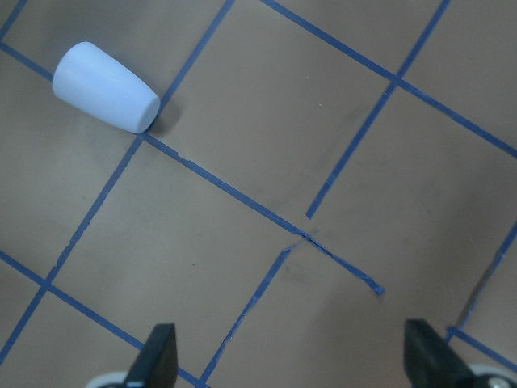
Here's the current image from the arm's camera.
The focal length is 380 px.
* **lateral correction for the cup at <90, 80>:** left
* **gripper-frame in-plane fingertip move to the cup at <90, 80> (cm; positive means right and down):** (-21, -16)
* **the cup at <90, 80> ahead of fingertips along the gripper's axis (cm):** 29
